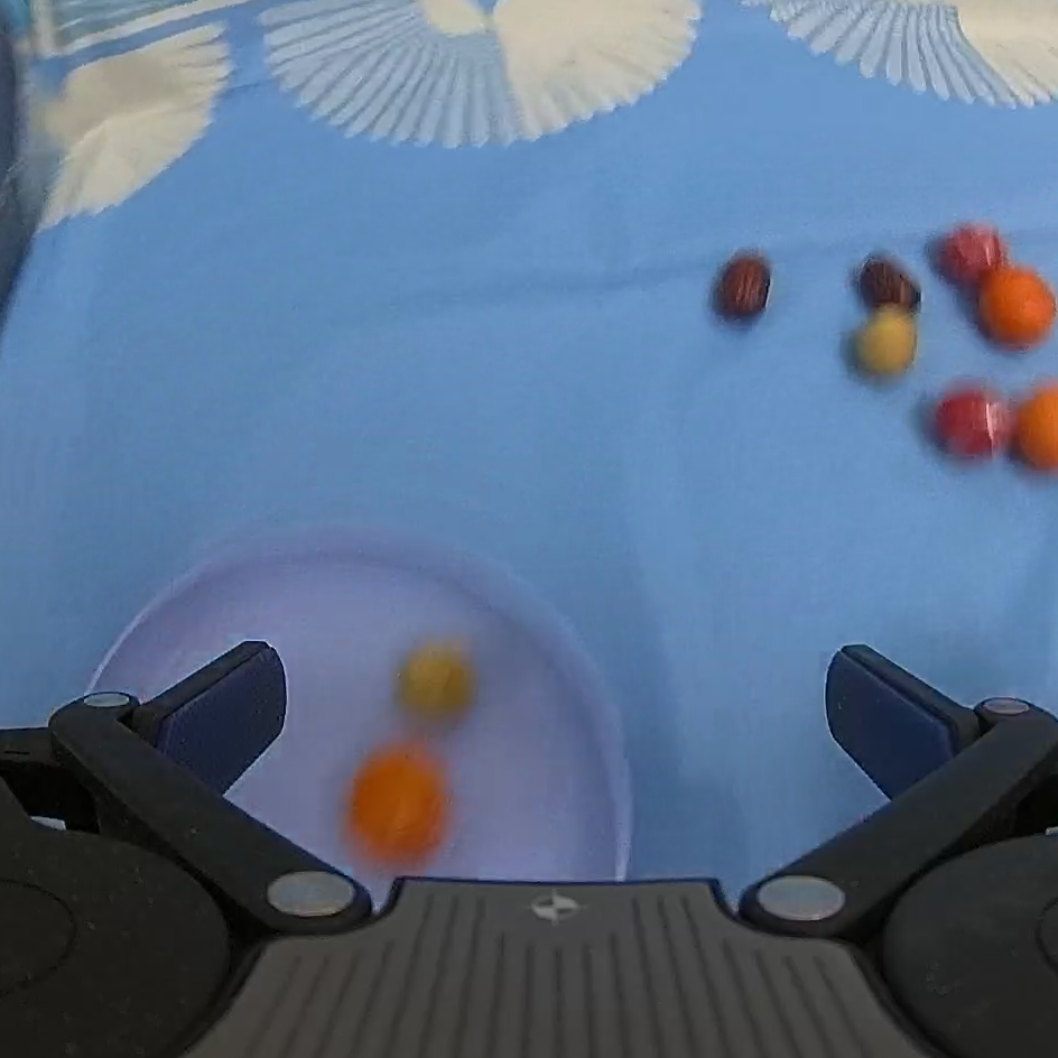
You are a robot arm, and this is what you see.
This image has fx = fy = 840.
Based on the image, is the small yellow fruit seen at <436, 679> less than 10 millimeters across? no
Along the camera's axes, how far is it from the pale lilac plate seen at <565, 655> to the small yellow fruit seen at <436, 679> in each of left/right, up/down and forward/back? left by 43 millimeters, down by 10 millimeters and forward by 4 millimeters
